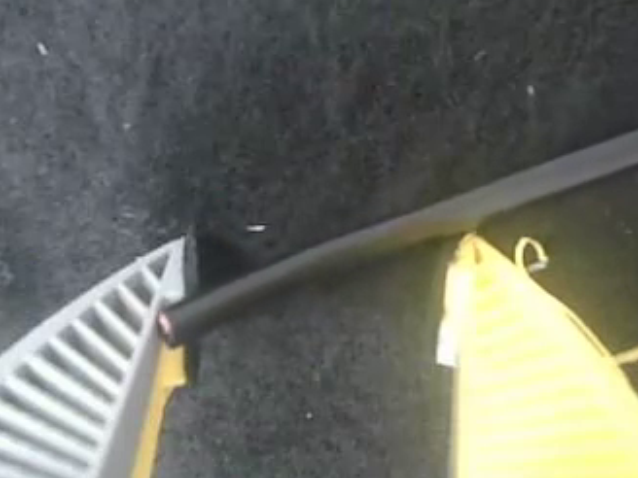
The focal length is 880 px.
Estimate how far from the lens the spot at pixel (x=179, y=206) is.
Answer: 121 mm.
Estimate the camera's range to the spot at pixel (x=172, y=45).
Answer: 113 mm.
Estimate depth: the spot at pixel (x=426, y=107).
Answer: 117 mm.
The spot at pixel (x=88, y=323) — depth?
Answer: 103 mm.
